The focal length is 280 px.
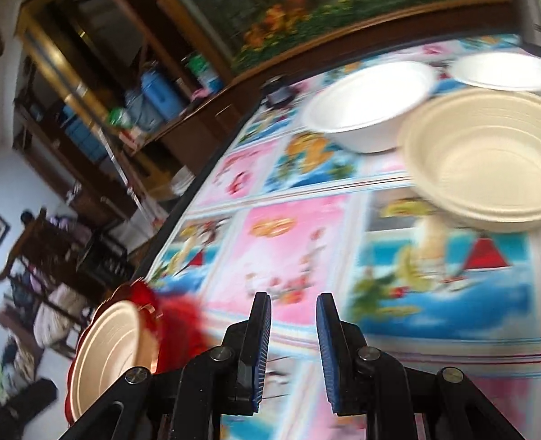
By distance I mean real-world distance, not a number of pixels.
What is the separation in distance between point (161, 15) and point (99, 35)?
2.972 feet

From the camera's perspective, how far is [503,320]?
0.343 ft

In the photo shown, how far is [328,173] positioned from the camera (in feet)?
0.932

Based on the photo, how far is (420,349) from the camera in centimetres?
12.6

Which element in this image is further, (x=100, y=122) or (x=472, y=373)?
(x=100, y=122)

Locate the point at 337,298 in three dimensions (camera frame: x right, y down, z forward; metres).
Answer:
(0.046, 0.054, 0.182)

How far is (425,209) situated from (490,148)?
91mm

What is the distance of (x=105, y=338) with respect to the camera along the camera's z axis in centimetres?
24.9

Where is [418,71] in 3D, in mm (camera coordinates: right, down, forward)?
(150, -159, 232)

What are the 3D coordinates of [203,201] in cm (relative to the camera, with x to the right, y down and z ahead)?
(-10.3, -2.8, 41.6)

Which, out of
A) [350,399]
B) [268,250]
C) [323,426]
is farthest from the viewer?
[268,250]

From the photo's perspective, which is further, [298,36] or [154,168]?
[154,168]

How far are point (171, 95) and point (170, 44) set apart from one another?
0.325 meters

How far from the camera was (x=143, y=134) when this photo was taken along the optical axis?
1716mm

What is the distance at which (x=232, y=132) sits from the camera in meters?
0.575

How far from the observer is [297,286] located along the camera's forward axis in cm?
20.9

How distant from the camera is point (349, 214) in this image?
0.750 ft

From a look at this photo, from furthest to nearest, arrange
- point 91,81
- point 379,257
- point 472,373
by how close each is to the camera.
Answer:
1. point 91,81
2. point 379,257
3. point 472,373

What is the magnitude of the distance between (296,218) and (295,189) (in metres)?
0.045

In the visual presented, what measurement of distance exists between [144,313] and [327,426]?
17.7 cm

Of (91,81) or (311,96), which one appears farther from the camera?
(91,81)

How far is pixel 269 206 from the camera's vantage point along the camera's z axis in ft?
0.993

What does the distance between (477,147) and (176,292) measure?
0.340m
